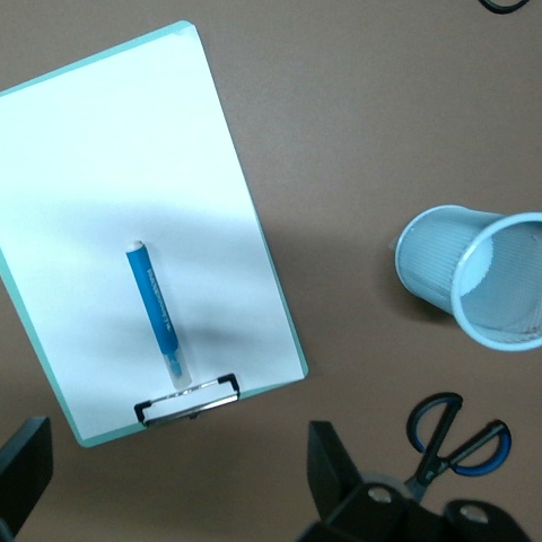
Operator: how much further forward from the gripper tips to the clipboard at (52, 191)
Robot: 0.206m
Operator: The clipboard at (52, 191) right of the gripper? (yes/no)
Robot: no
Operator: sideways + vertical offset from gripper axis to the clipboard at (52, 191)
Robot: 0.118m left / 0.103m up
